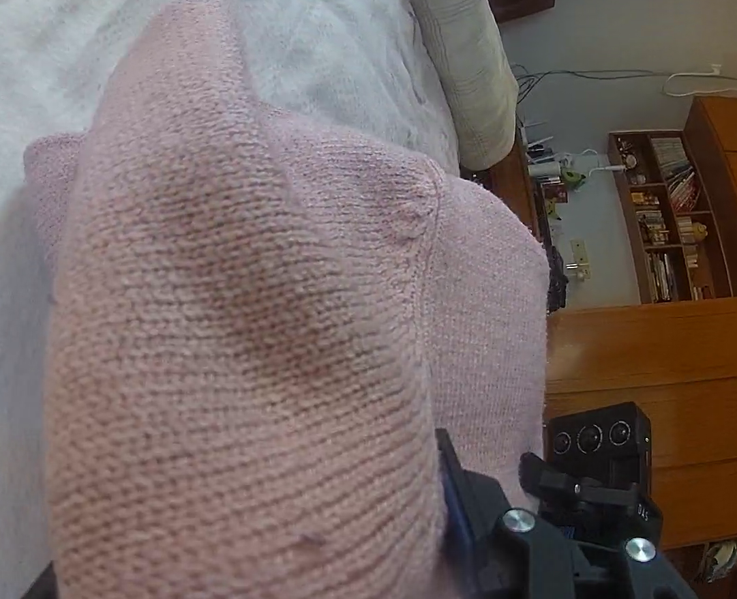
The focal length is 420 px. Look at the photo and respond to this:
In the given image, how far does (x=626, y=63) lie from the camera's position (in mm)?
1616

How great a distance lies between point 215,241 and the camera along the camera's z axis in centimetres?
6.9

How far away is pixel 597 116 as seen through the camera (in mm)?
2027

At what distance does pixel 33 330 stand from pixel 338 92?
28.0 centimetres

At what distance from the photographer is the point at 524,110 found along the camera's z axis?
6.728 ft

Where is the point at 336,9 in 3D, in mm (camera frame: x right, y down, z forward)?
(-26, -260, 306)

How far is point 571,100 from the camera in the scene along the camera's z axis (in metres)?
1.938

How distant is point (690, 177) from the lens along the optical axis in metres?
1.970

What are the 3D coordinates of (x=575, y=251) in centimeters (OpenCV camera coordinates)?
(122.4, -30.8, 226.4)

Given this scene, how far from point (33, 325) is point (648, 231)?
2.643 metres

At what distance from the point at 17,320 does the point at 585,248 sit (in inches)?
101.41

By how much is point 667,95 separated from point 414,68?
2.173 metres

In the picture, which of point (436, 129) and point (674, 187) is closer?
point (436, 129)

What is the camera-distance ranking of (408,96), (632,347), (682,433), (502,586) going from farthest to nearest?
(632,347)
(682,433)
(408,96)
(502,586)

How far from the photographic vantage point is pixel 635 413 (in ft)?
0.799

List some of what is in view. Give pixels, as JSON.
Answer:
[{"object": "pink knit sweater", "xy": [235, 386]}]

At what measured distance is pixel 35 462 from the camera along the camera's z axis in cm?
8.7

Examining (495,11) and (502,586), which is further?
(495,11)
